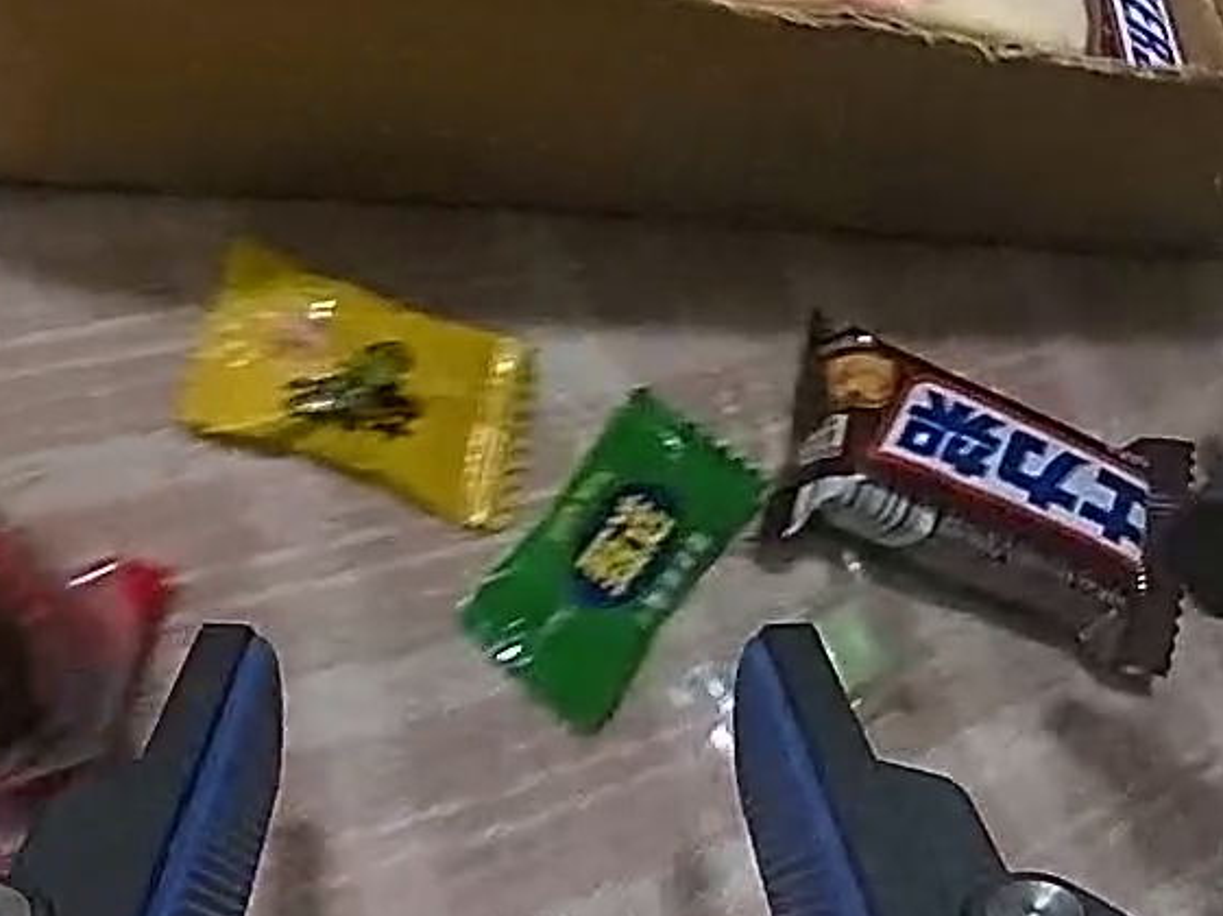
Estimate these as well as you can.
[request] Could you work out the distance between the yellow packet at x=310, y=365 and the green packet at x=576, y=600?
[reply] Roughly 4.9 cm in a straight line.
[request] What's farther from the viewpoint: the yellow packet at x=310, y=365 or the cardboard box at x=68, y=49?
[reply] The farther one is the yellow packet.
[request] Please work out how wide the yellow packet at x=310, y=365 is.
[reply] Close to 2.4 cm.
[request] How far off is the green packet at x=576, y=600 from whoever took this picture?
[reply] Maybe 18.2 cm.
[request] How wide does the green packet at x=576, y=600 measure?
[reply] The green packet at x=576, y=600: about 2.3 cm.
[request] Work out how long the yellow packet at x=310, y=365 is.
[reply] 4.8 cm end to end.
